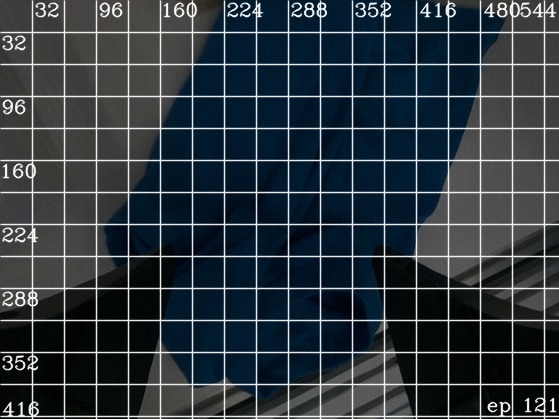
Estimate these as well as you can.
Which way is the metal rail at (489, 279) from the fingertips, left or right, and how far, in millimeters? right 207 mm
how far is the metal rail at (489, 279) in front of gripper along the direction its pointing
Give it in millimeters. 84 mm
